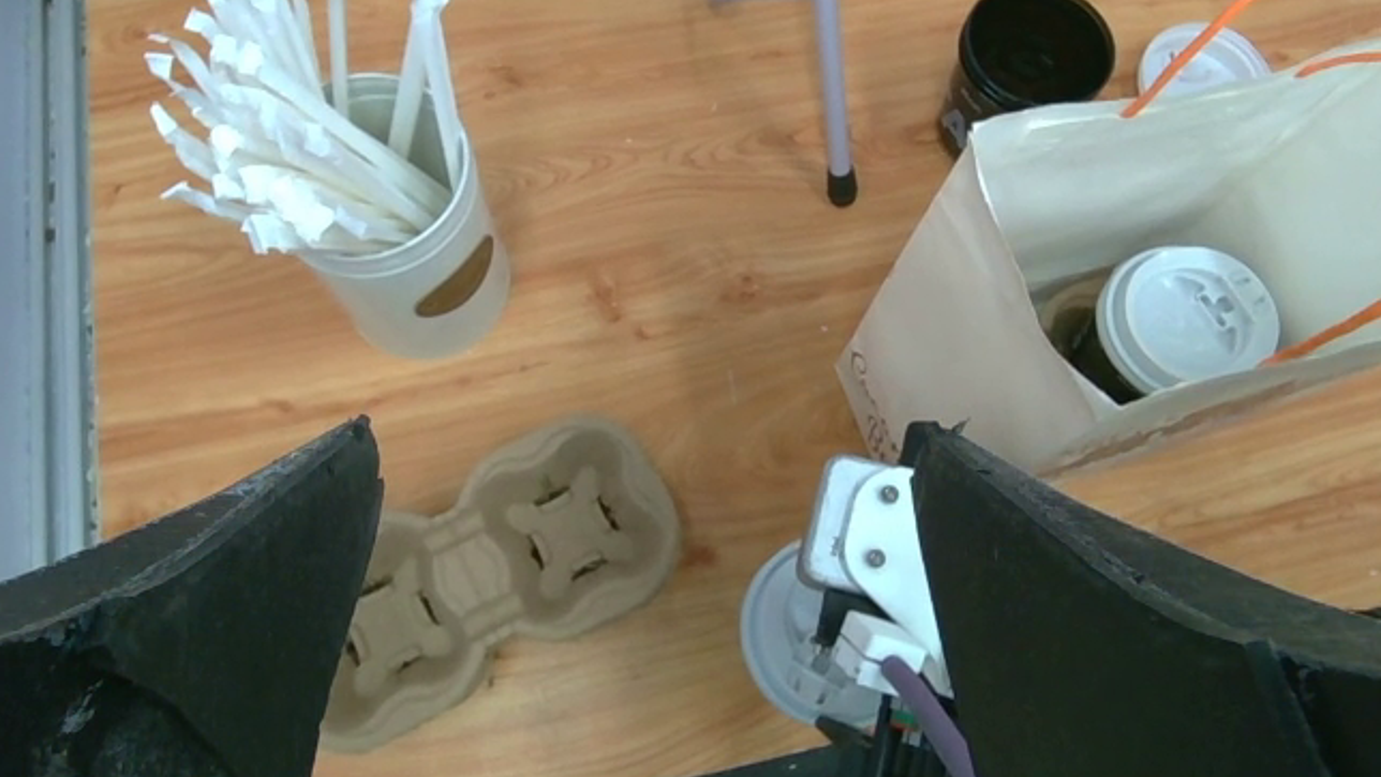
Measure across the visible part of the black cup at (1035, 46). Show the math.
Physical size ≈ 9.6 cm
Endpoints: (951, 83), (1101, 18)
Size in the image = sqrt((1101 - 951)^2 + (83 - 18)^2) = 163 px
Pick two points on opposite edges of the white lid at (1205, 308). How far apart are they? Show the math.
Physical size ≈ 8.8 cm
Endpoints: (1099, 334), (1268, 293)
Size in the image = sqrt((1268 - 1099)^2 + (334 - 293)^2) = 174 px
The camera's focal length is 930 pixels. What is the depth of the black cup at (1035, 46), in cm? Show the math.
Depth = focal length * physical size / size in the image = 930 * 9.6 / 163 = 54.8 cm
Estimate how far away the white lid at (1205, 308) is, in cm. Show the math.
Depth = focal length * physical size / size in the image = 930 * 8.8 / 174 = 47.0 cm
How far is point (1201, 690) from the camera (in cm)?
7.2
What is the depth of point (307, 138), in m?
0.364
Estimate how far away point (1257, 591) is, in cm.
8.5
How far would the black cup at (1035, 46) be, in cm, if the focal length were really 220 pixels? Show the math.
Depth = focal length * physical size / size in the image = 220 * 9.6 / 163 = 13.0 cm
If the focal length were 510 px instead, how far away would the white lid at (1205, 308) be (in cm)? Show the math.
Depth = focal length * physical size / size in the image = 510 * 8.8 / 174 = 25.8 cm
